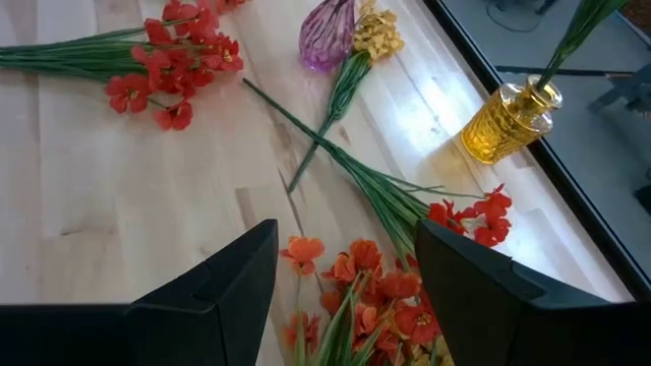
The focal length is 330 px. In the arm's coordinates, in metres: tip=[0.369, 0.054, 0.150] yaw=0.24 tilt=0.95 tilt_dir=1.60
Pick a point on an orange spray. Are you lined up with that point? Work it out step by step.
Orange spray: pixel (371, 299)
Spot straight below the gripper: (275, 318)
Error right in the image ≈ 0.062 m
Error up in the image ≈ 0.010 m
Image right, in the arm's axes = (cos(yaw), sin(yaw)) = (cos(0.24), sin(0.24)) = (0.971, 0.238)
Image up, in the arm's axes = (-sin(yaw), cos(yaw)) = (-0.238, 0.971)
Move = error right × image right + error up × image up = 0.062 × (0.971, 0.238) + 0.010 × (-0.238, 0.971) = (0.058, 0.024) m
Goal = tip + move = (0.369, 0.054) + (0.058, 0.024) = (0.427, 0.078) m
Distance to move = √(0.058² + 0.024²) = 0.063 m
Lined up (within 0.02 m)? 0.063 ≥ 0.02, so no
